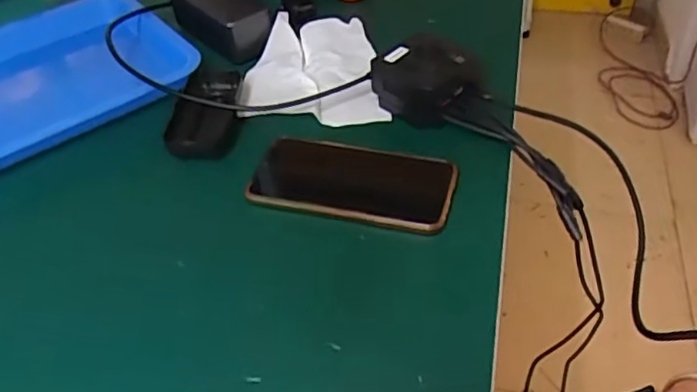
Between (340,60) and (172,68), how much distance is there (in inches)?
6.69

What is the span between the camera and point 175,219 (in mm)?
505

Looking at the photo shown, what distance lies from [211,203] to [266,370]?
16.1 cm

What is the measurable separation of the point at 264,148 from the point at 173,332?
0.19 metres

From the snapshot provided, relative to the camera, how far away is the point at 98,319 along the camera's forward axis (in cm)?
45.3

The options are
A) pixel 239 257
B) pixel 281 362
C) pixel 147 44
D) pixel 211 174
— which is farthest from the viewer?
pixel 147 44

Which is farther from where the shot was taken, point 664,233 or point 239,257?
point 664,233

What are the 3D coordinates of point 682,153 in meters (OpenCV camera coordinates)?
(0.973, -0.122, 1.695)

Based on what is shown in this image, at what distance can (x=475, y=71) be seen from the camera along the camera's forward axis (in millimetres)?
563

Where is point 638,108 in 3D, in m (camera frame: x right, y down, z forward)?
(0.945, -0.283, 1.906)

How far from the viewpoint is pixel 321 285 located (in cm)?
45.3

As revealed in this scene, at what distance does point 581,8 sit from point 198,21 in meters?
2.15

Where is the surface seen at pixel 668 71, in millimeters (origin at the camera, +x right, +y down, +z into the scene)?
(1097, -427, 1989)

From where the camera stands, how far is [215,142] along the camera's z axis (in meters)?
0.55

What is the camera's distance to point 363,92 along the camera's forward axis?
1.994 ft

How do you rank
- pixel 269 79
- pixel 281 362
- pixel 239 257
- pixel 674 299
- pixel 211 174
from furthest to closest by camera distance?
1. pixel 674 299
2. pixel 269 79
3. pixel 211 174
4. pixel 239 257
5. pixel 281 362

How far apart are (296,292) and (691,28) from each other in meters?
1.80

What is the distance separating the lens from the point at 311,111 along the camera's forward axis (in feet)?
1.91

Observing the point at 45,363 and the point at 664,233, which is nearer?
the point at 45,363

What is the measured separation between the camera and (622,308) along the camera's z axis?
1.39 metres

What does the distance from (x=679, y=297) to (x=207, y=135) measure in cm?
123.9

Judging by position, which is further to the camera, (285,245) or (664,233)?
(664,233)

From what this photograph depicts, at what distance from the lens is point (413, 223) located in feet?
1.55
